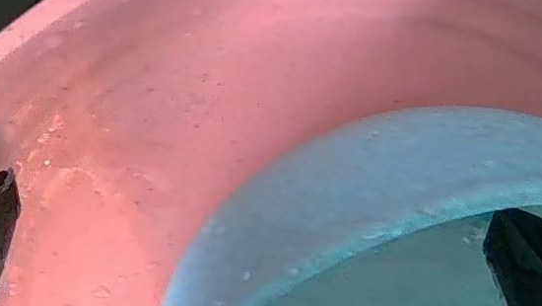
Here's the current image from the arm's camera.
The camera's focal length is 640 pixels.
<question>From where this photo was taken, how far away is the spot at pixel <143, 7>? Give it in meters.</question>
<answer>about 0.132 meters</answer>
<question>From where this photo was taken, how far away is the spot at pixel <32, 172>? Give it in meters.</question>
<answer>about 0.146 meters</answer>
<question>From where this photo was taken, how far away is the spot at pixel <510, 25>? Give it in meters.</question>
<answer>about 0.149 meters</answer>
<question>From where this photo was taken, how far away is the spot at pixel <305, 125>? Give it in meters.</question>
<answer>about 0.152 meters</answer>
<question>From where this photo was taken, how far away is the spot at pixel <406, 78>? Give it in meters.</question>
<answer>about 0.152 meters</answer>
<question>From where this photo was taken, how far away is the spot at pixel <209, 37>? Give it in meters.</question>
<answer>about 0.143 meters</answer>
